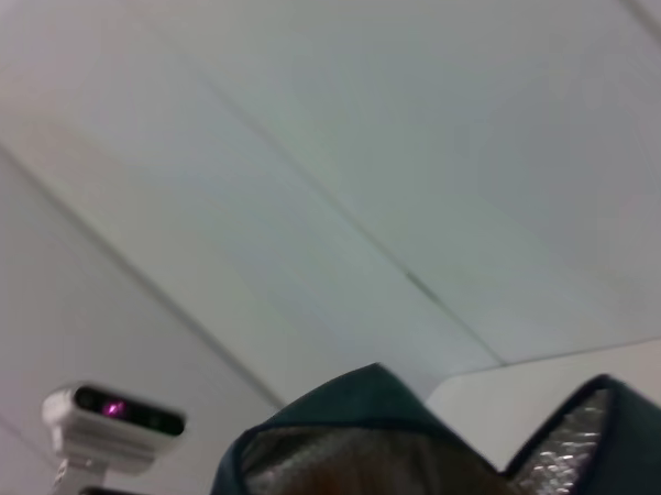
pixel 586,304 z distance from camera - 548 mm.
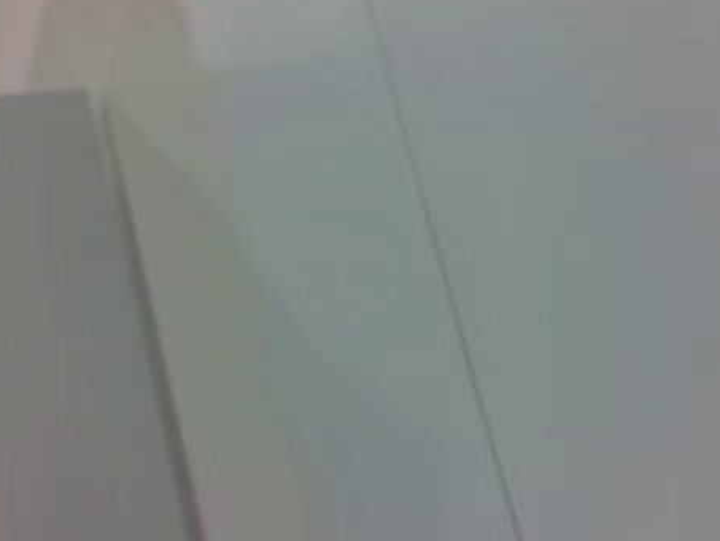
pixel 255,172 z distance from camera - 907 mm.
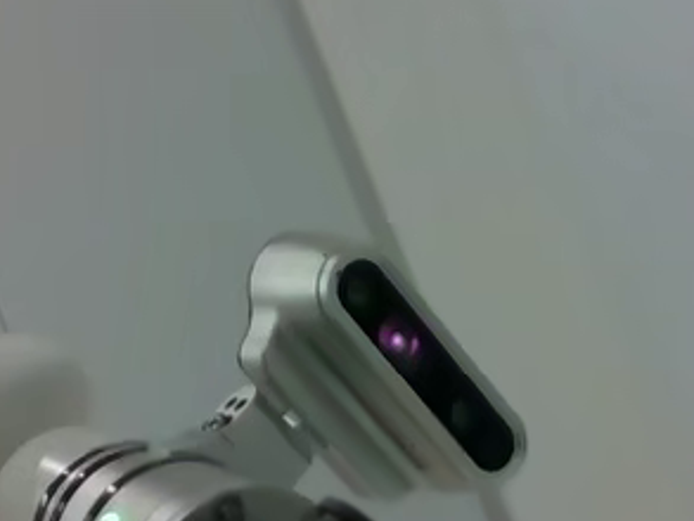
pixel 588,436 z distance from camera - 1002 mm.
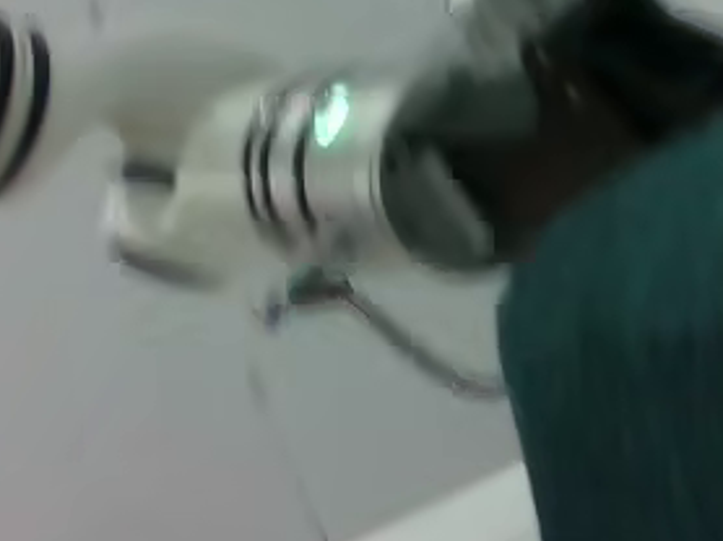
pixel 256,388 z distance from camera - 1476 mm.
